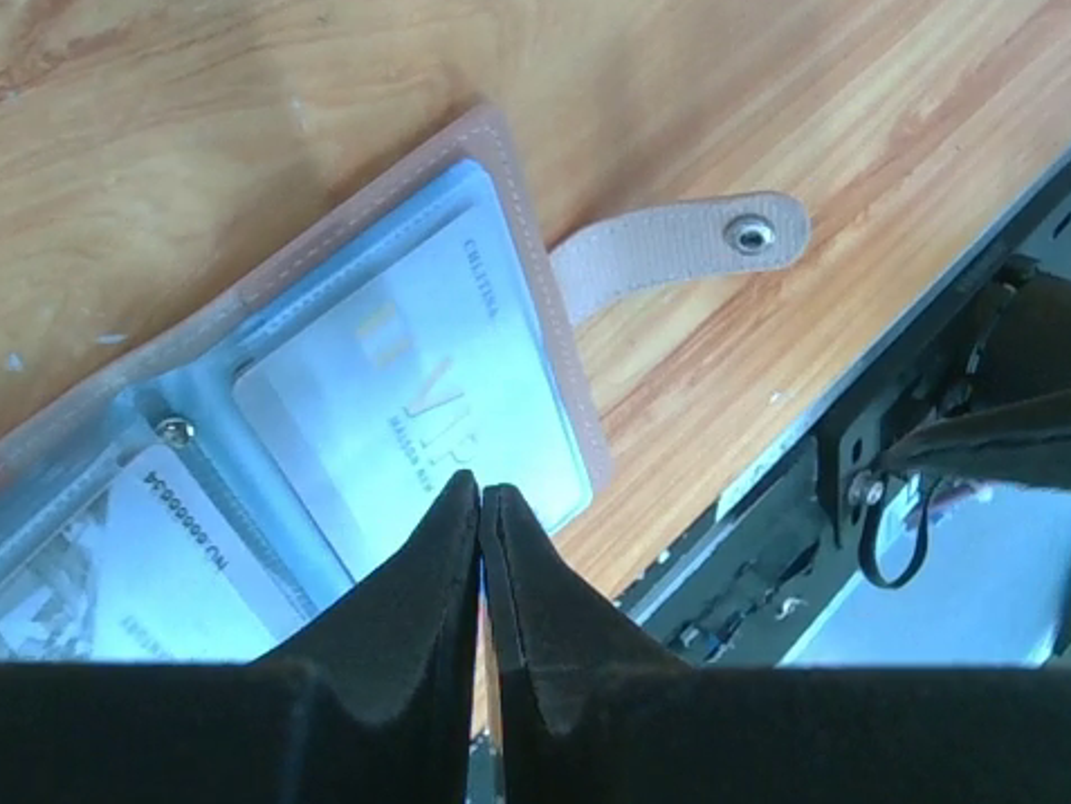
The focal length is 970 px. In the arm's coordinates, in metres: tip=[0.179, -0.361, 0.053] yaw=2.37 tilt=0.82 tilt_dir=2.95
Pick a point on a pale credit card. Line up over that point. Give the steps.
Pale credit card: pixel (398, 396)
Going straight down, the gripper lands at: (362, 416)
Gap right in the image ≈ 0.008 m
Gap up in the image ≈ 0.002 m
Image right, in the arm's axes = (cos(yaw), sin(yaw)) = (cos(2.37), sin(2.37)) = (-0.717, 0.697)
Image up, in the arm's axes = (-sin(yaw), cos(yaw)) = (-0.697, -0.717)
Move = gap right · image right + gap up · image up = 0.008 · (-0.717, 0.697) + 0.002 · (-0.697, -0.717) = (-0.007, 0.004) m
Target = tip + move = (0.179, -0.361) + (-0.007, 0.004) = (0.172, -0.357) m
Distance to move = √((-0.007)² + 0.004²) = 0.008 m
Lined up before the move (within 0.02 m)? 0.008 < 0.02, so yes
